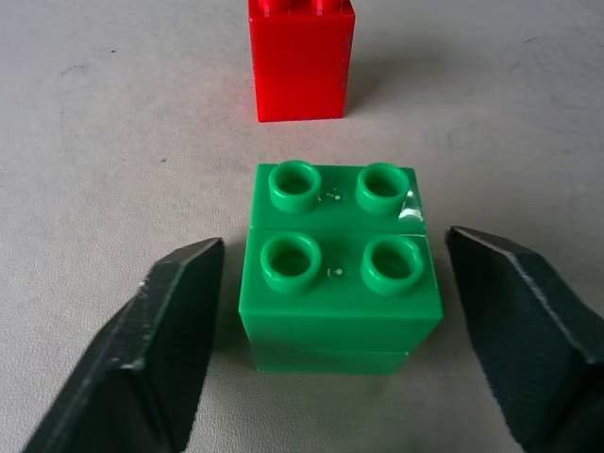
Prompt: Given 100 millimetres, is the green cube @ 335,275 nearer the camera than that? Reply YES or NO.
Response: YES

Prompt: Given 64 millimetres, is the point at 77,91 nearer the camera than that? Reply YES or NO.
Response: NO

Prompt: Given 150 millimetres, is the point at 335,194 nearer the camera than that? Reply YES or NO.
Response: YES

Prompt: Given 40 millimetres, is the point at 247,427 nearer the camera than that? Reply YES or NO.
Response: NO

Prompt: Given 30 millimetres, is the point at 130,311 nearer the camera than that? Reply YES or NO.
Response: NO

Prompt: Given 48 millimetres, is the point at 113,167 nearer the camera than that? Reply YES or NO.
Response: NO

